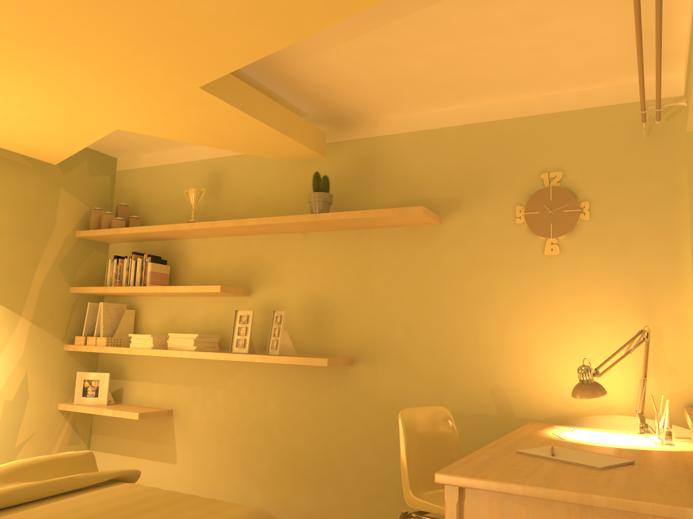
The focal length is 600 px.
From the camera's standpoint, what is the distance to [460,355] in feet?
10.5

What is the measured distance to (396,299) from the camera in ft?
11.2

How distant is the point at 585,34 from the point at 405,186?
1.26 meters

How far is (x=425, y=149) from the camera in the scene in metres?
3.45

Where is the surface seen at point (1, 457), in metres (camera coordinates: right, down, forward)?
(-2.15, 1.24, 3.74)

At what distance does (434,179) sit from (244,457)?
205 centimetres

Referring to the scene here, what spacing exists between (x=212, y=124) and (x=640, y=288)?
2.26m

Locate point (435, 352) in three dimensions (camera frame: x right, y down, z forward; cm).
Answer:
(48, 50, 325)

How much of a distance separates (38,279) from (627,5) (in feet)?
12.2

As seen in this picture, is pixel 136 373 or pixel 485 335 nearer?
pixel 485 335

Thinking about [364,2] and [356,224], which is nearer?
[364,2]

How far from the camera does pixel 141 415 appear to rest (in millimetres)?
3784

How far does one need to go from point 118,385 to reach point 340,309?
6.08ft

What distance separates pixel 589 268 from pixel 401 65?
4.45 ft

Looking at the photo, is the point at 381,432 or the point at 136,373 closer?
the point at 381,432

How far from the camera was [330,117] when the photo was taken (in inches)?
142

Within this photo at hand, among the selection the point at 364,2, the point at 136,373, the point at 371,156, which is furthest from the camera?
the point at 136,373

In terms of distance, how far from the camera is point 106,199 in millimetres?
4514

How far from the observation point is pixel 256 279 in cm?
386

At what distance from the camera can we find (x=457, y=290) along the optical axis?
3243 mm

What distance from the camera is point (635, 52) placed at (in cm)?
268

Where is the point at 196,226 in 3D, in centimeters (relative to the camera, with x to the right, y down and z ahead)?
(-94, -21, 376)

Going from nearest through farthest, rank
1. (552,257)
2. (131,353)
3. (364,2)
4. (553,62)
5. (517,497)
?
1. (517,497)
2. (364,2)
3. (553,62)
4. (552,257)
5. (131,353)
